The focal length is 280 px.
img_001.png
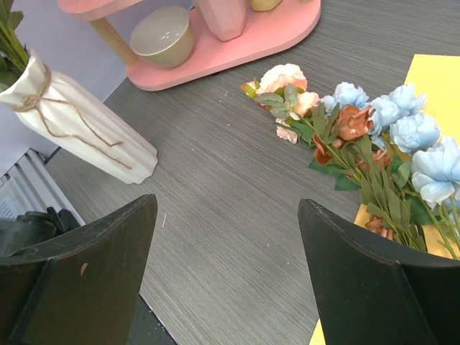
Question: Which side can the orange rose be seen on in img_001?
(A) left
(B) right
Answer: (B) right

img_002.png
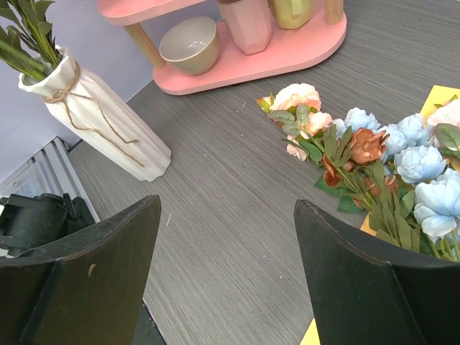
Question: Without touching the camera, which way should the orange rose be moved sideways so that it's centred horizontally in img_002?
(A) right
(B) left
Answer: (B) left

